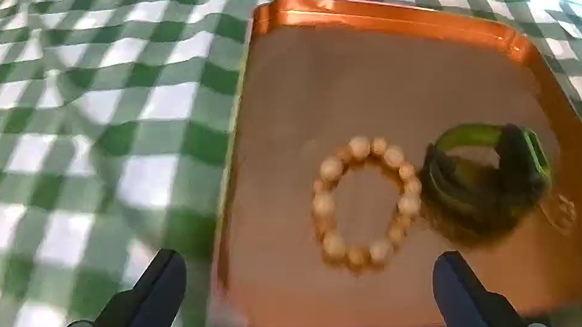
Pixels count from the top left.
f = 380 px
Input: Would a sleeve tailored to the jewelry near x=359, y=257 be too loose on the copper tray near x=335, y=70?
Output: No
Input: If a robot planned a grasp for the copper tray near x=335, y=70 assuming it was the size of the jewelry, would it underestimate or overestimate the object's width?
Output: Underestimate
